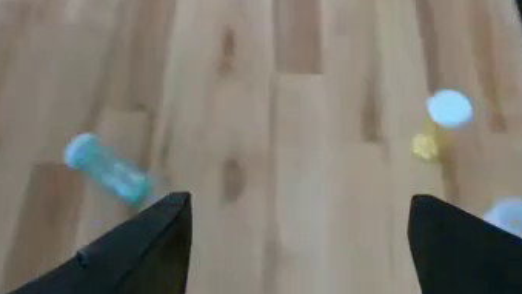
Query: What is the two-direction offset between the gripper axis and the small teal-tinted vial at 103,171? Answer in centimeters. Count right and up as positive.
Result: [-12.8, -9.5]
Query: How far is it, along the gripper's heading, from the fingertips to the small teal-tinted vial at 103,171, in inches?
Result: 9.2
